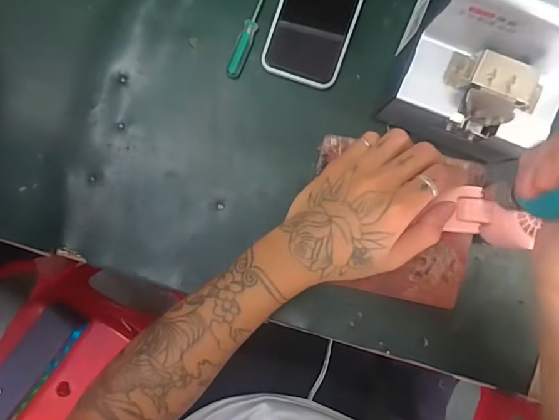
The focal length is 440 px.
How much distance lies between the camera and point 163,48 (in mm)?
426

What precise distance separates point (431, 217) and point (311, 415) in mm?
298

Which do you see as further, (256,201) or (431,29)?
(256,201)

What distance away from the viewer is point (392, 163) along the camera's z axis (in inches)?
13.43

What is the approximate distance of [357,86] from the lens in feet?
1.43

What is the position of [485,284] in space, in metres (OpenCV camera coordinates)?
(0.199, 0.073, 0.435)

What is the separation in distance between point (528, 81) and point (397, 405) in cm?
39.9

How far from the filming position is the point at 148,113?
1.412ft

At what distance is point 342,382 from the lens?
53.7 cm

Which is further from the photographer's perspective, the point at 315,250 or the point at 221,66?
the point at 221,66

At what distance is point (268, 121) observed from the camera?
0.43m

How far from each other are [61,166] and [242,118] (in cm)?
19.0

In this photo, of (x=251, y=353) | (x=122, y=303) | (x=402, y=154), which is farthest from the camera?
(x=122, y=303)

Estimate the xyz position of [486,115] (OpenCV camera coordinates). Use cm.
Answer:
(16.0, -7.3, 35.5)

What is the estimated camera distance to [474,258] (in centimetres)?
43.4

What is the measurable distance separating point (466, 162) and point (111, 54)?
0.35 meters

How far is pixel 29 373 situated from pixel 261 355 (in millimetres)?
360

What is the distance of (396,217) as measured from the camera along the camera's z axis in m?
0.33

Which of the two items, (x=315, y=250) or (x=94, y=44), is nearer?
(x=315, y=250)

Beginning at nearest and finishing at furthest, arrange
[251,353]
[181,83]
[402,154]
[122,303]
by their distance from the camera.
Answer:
[402,154]
[181,83]
[251,353]
[122,303]

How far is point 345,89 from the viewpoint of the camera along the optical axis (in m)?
0.43

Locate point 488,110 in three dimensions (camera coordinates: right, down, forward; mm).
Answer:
(161, -77, 354)

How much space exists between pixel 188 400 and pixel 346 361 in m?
0.23
